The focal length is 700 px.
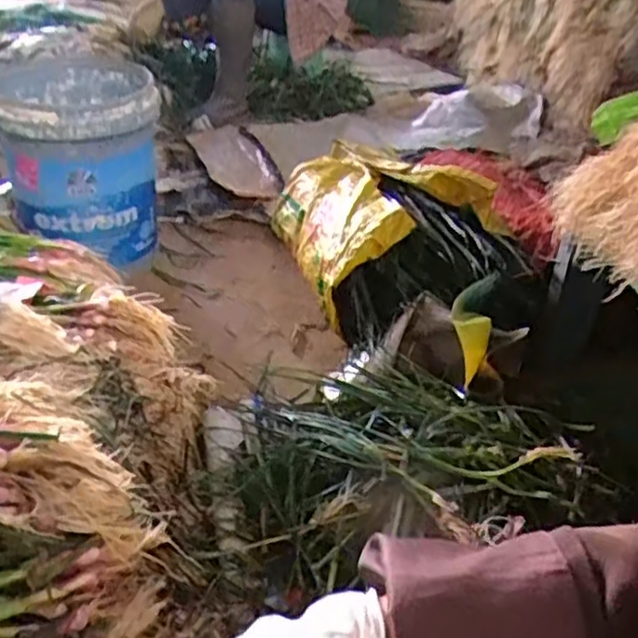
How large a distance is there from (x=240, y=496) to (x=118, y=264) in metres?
0.681

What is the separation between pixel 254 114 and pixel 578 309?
1510 mm

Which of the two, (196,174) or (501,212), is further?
(196,174)

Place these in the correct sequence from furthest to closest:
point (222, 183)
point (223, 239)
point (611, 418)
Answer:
1. point (222, 183)
2. point (223, 239)
3. point (611, 418)

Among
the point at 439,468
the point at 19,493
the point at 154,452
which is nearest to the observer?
the point at 19,493

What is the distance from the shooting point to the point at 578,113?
1.577 meters

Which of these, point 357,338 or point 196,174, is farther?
point 196,174

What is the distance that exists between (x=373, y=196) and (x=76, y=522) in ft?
3.291

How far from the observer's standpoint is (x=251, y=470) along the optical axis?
0.967m

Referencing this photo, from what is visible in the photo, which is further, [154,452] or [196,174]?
[196,174]

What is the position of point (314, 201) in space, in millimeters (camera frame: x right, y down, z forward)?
(-10, -257, 1544)

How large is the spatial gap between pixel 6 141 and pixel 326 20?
4.244 feet

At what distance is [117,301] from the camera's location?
0.781 m

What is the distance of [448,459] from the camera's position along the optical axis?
34.30 inches

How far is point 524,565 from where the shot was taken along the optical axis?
31.8cm

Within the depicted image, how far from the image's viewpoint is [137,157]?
1387 mm

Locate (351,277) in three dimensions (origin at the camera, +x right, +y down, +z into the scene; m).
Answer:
(0.058, -0.074, 1.248)

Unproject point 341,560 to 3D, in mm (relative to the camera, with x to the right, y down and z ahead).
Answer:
(26, 280, 813)

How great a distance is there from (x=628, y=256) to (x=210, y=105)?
5.646ft

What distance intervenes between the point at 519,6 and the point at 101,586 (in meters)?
2.235

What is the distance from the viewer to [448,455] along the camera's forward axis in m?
0.874

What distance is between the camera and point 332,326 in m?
1.319

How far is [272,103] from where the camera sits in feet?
7.829
